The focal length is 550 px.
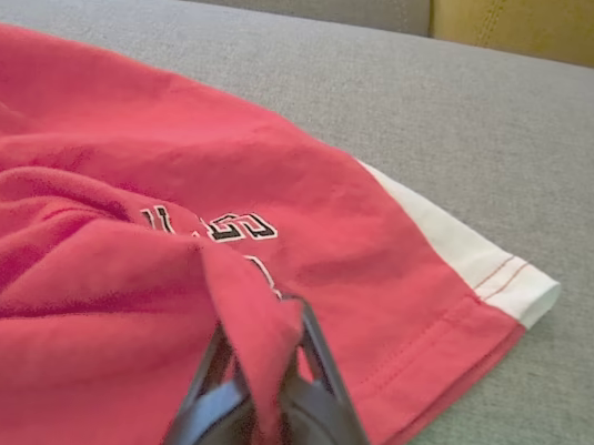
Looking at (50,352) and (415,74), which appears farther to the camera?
(415,74)

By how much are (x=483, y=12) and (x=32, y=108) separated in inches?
15.34

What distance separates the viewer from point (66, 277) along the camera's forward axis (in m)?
0.125

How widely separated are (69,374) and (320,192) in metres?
0.103

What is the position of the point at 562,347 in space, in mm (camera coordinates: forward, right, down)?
(184, 88, 42)

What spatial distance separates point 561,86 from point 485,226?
153mm

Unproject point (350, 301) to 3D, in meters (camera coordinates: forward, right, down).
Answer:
(0.172, 0.017, 0.025)

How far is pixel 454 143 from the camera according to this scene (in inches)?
10.02

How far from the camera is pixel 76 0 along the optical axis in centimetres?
31.8

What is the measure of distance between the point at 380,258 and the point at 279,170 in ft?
0.150

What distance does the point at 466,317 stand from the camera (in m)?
0.178

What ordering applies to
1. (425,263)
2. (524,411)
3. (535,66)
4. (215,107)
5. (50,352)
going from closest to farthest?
1. (50,352)
2. (524,411)
3. (425,263)
4. (215,107)
5. (535,66)

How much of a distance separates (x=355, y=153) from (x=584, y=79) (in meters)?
0.190

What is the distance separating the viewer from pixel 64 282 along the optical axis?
0.125 metres

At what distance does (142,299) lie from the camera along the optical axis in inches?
5.07

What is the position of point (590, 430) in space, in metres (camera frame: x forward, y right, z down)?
(0.165, 0.089, 0.063)

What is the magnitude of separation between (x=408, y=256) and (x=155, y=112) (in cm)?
10.9

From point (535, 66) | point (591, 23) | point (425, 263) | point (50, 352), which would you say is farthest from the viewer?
point (591, 23)

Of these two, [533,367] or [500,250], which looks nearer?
[533,367]

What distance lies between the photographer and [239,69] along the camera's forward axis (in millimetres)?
273

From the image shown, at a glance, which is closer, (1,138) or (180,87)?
(1,138)

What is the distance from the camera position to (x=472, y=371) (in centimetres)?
17.0

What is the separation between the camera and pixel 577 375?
17.7 centimetres
